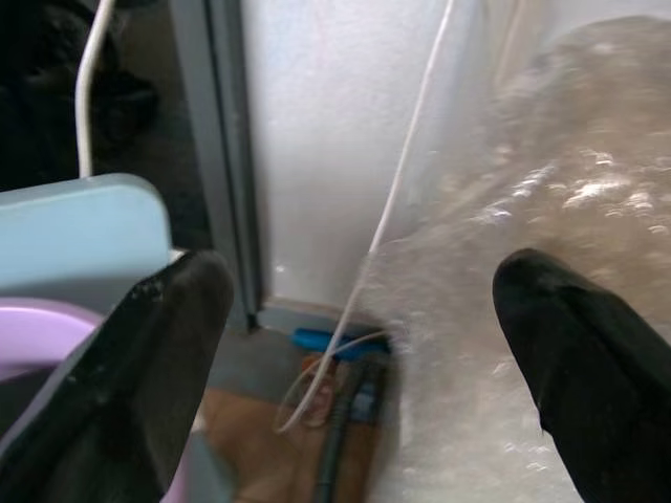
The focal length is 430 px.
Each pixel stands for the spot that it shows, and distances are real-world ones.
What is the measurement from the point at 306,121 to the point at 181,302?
683 mm

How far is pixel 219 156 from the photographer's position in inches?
28.80

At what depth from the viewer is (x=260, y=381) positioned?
3.124ft

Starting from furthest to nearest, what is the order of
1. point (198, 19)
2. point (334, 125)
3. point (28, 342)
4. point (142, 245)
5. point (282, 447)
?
point (282, 447), point (334, 125), point (198, 19), point (142, 245), point (28, 342)

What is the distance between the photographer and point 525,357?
8.9 centimetres

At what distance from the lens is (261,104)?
0.710 metres

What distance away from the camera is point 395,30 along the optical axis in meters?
0.599

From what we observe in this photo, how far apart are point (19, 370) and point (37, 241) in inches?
4.32

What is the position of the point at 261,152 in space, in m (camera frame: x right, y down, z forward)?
(-0.141, -0.177, 0.771)

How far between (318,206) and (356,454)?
19.86 inches

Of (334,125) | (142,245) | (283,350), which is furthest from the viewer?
(283,350)

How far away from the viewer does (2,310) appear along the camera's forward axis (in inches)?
12.96

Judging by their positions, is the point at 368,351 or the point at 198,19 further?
the point at 368,351

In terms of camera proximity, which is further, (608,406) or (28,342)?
(28,342)

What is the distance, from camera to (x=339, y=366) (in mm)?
949

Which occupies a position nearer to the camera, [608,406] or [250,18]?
[608,406]

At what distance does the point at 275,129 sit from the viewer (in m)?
0.736

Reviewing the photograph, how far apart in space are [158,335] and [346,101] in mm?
668

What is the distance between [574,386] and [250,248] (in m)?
0.838

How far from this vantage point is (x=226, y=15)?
1.933ft

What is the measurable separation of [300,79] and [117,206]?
401mm

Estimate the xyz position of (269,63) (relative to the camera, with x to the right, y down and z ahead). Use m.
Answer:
(-0.108, -0.292, 0.663)

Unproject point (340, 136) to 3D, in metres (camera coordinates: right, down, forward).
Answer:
(0.001, -0.193, 0.725)
